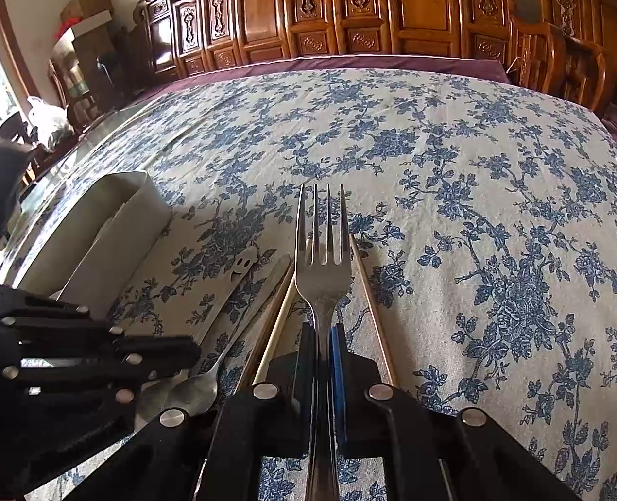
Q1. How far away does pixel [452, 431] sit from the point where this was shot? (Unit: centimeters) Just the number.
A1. 6.1

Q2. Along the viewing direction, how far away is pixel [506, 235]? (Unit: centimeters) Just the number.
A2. 19.5

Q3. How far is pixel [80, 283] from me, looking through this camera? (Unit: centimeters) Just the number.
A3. 19.4

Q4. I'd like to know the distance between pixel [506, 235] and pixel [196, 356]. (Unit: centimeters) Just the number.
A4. 23.5

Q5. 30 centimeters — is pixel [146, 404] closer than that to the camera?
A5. Yes

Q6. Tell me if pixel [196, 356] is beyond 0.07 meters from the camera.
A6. Yes

